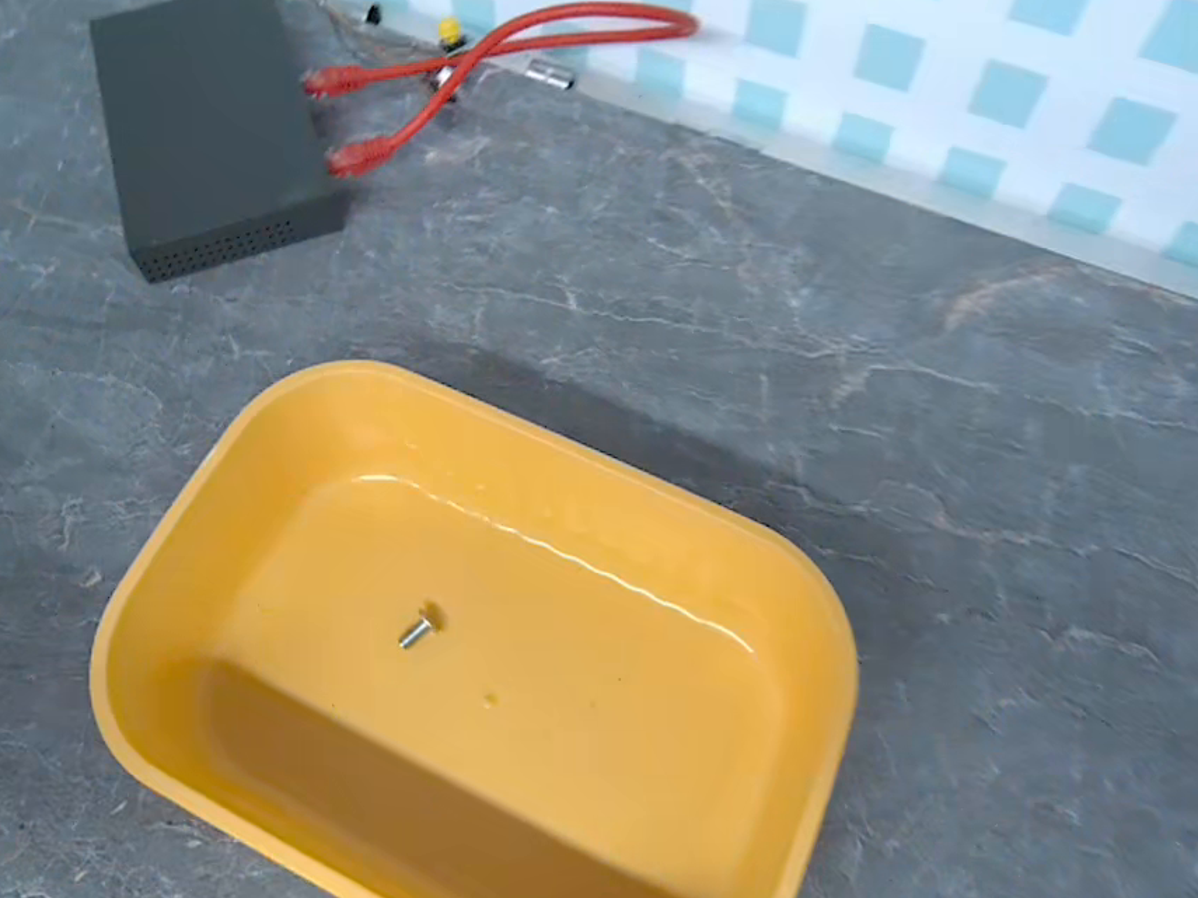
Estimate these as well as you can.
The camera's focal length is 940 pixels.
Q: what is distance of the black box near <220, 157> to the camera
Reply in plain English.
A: The black box near <220, 157> is at a depth of 475 mm.
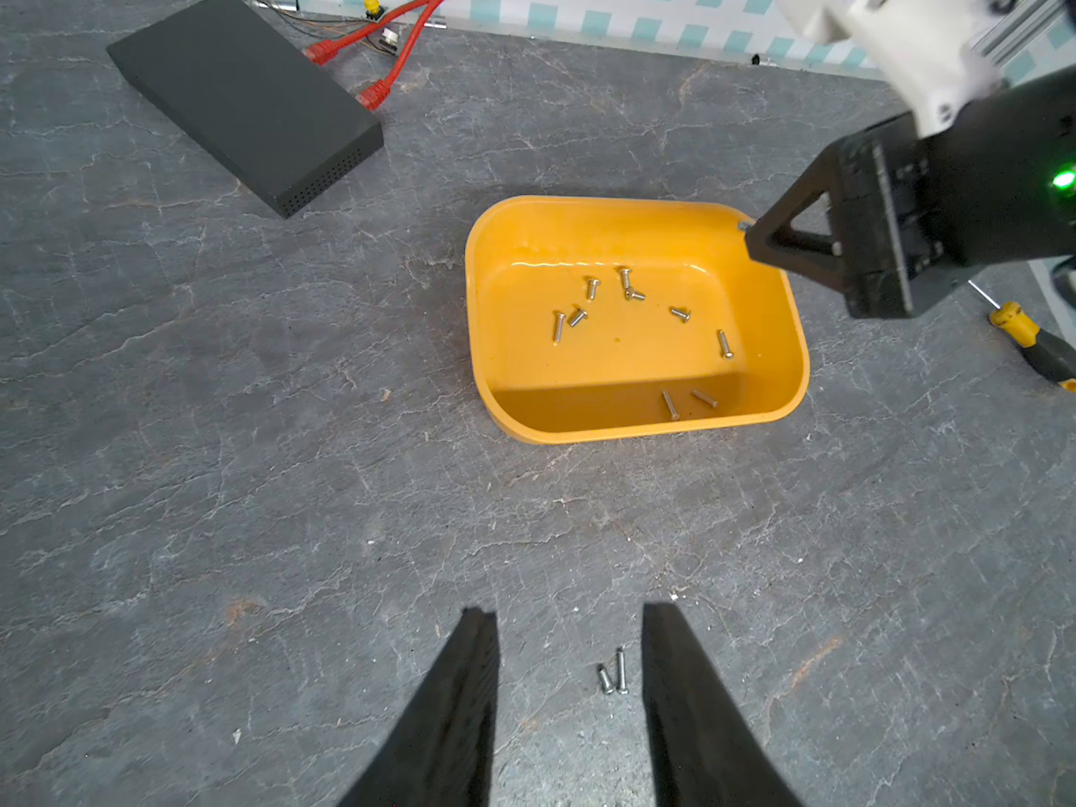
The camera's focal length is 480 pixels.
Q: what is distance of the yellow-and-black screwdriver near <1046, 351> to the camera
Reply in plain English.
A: The yellow-and-black screwdriver near <1046, 351> is at a depth of 489 mm.
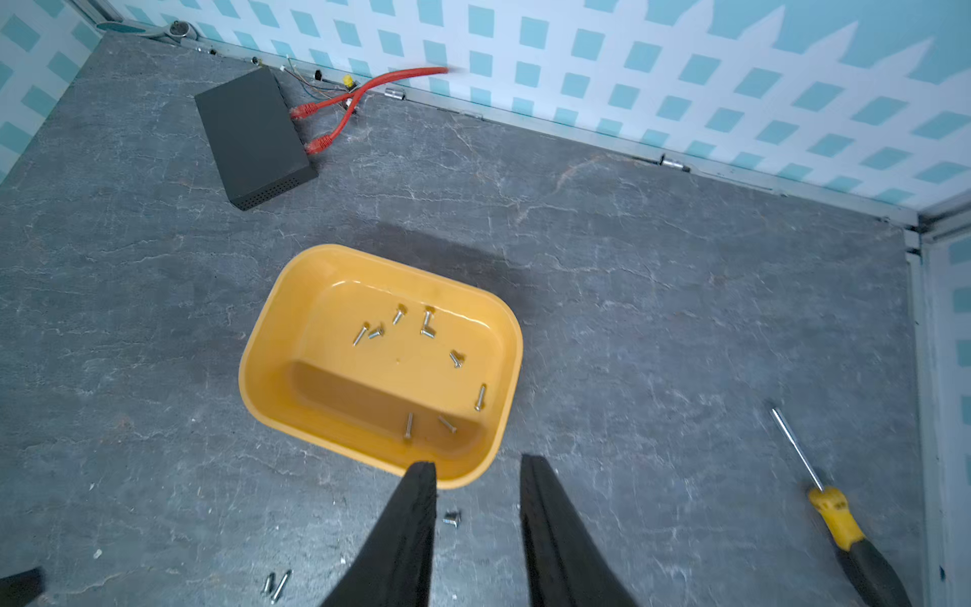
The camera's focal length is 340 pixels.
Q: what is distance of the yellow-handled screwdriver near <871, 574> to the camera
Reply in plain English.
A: The yellow-handled screwdriver near <871, 574> is at a depth of 298 mm.
